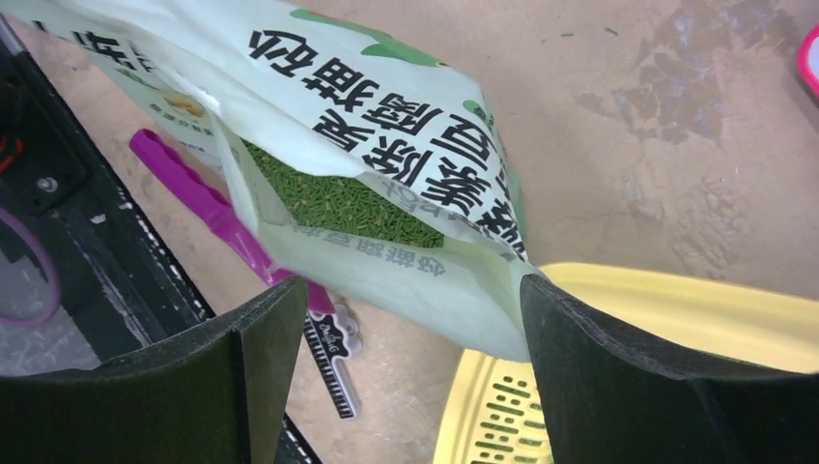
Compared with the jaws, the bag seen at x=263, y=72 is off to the left.
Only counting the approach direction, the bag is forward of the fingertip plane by 7.4 centimeters.
